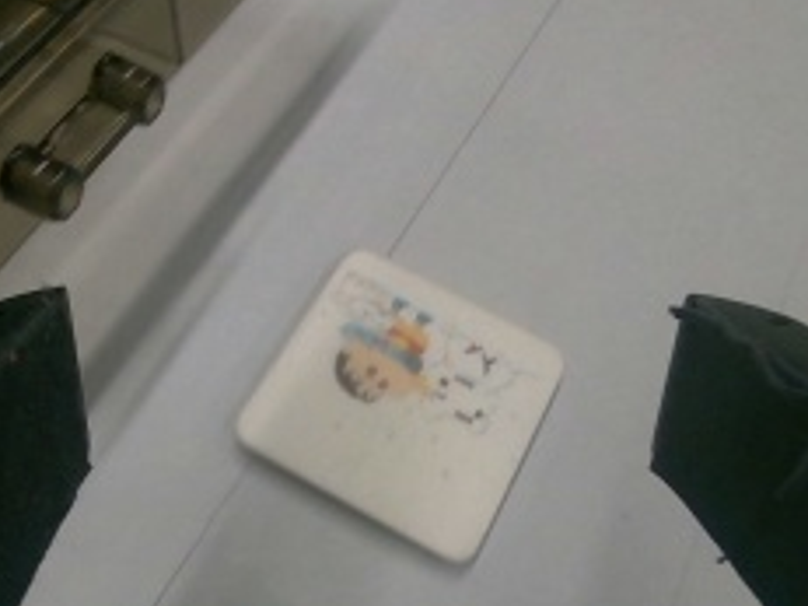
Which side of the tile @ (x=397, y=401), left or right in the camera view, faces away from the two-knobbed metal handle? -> right
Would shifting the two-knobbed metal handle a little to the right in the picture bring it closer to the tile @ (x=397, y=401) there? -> yes
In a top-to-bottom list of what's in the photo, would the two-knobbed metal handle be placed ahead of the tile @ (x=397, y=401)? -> yes
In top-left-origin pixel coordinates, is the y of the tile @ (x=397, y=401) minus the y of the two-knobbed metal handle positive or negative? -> positive
